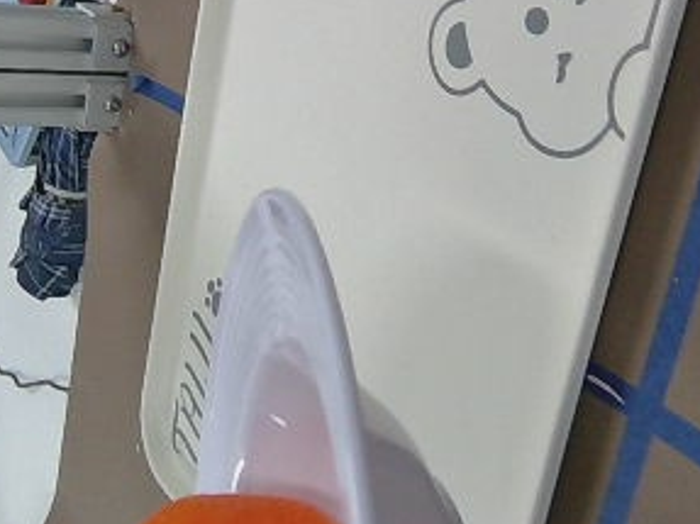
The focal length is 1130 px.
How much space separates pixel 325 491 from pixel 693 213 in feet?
0.520

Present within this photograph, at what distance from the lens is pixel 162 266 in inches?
22.82

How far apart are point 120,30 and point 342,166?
8.06 inches

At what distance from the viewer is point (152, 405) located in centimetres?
60.4

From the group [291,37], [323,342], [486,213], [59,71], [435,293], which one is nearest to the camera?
[323,342]

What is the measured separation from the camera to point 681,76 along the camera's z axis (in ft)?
1.097

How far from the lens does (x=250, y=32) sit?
0.518m

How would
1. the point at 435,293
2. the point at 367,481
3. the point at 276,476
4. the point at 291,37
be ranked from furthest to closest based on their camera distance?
the point at 291,37 > the point at 435,293 > the point at 276,476 > the point at 367,481

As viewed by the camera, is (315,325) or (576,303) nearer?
(315,325)

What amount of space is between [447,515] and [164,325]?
42.2 cm

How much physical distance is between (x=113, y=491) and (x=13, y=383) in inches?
17.67

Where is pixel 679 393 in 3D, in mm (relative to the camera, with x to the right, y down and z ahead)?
(97, 38, 345)

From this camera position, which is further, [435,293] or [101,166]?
[101,166]

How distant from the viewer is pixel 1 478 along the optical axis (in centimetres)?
111.1

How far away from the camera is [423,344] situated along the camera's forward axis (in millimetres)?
433

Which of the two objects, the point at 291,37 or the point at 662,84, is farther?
the point at 291,37

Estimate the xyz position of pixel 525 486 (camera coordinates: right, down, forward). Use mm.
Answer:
(59, 75, 392)

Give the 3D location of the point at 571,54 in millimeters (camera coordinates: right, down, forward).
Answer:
(71, -67, 363)

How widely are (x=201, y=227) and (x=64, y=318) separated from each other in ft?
1.420

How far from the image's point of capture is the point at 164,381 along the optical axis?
0.600m

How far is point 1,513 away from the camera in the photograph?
1.114 m

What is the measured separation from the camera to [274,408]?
262 mm

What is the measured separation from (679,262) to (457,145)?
0.100 metres
